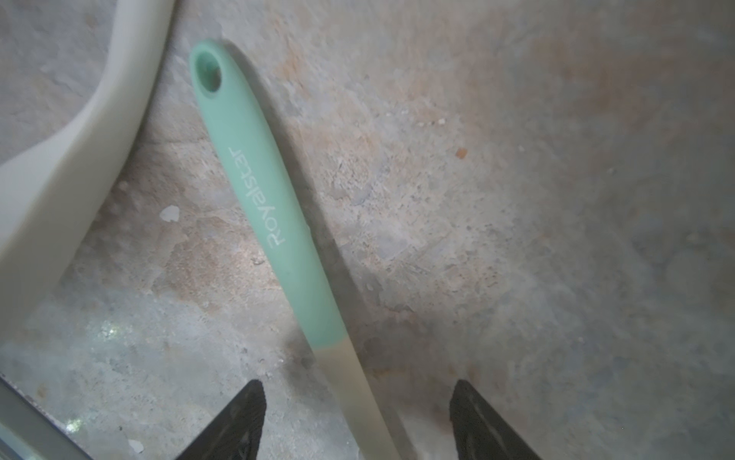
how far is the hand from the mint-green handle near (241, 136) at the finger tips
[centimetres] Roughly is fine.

9

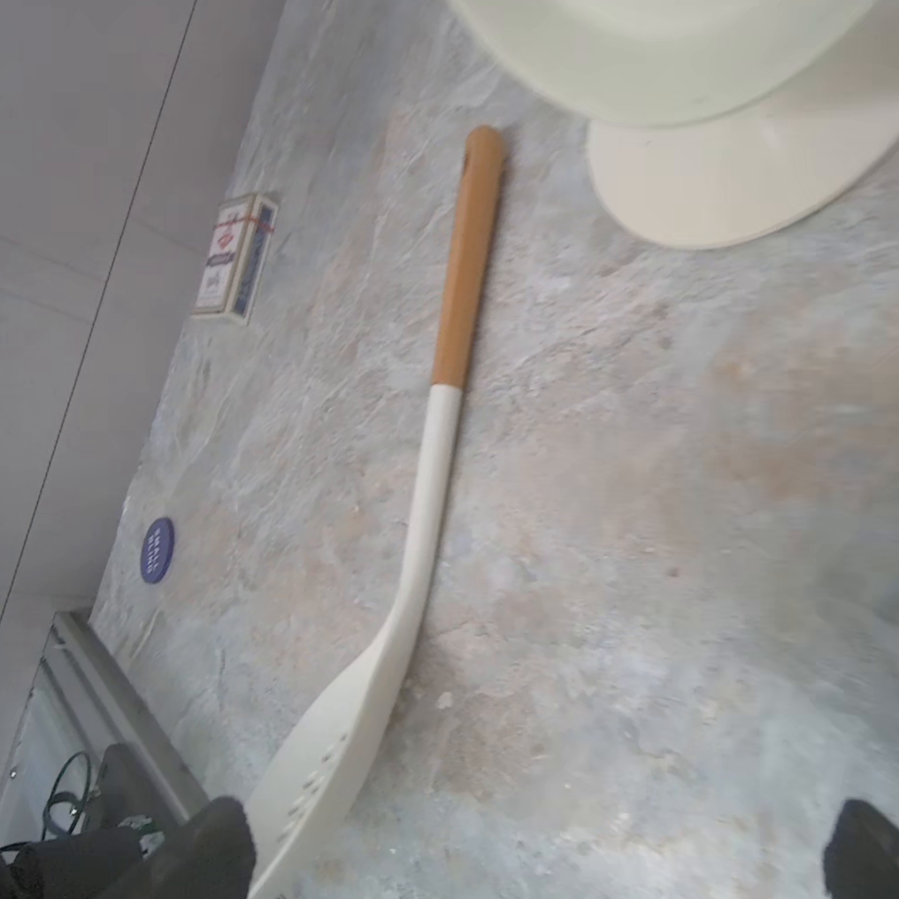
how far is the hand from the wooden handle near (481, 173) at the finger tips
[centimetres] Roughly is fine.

28

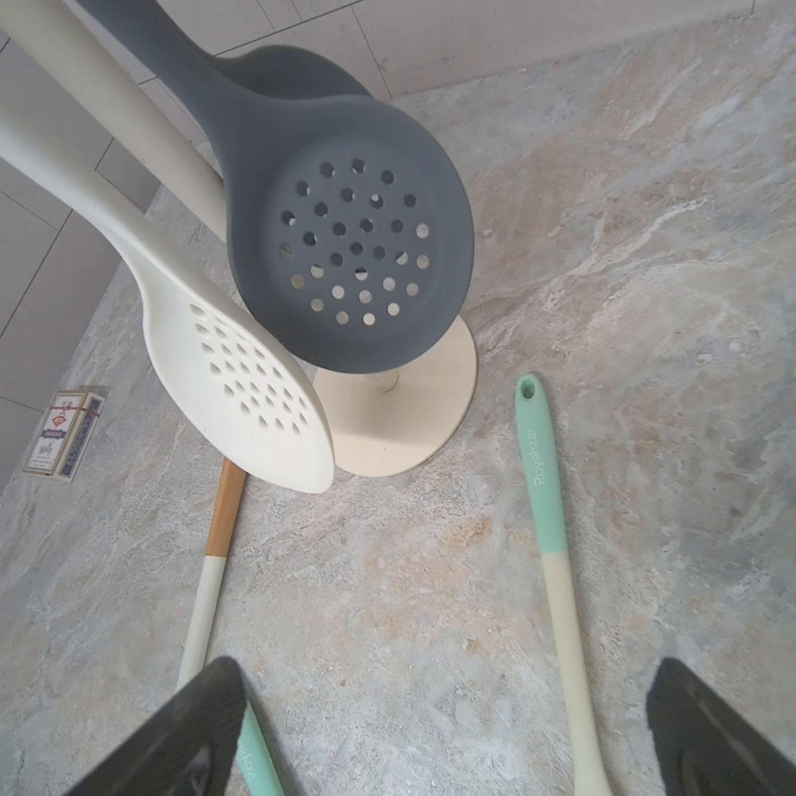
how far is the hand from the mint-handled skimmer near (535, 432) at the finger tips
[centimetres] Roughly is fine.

19

